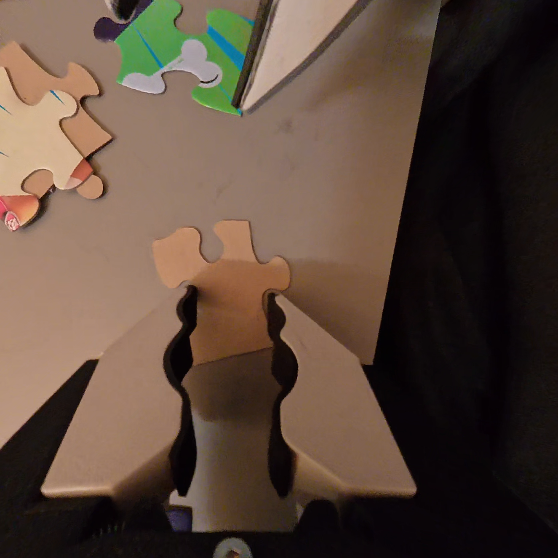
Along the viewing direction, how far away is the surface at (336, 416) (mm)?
77 millimetres
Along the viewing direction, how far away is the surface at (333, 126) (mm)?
178 millimetres
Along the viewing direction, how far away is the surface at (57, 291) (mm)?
139 millimetres
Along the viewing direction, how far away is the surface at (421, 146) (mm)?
197 millimetres
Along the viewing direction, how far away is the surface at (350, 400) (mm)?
82 millimetres
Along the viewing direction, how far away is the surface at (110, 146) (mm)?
156 millimetres
